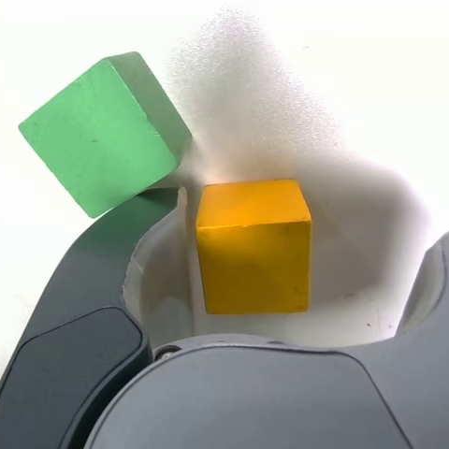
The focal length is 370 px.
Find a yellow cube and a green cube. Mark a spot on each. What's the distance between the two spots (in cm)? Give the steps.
Yellow cube: pixel (253, 246), depth ≈ 12.3 cm
Green cube: pixel (105, 132), depth ≈ 11.7 cm
Difference in the image plane ≈ 6.1 cm
Depth difference = 12.3 - 11.7 = 0.6 cm
Distance = sqrt(difference in the image plane^2 + depth difference^2) = sqrt(6.1^2 + 0.6^2) = 6.1 cm
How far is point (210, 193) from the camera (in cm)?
15.3
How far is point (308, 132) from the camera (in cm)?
14.7
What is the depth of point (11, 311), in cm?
21.6
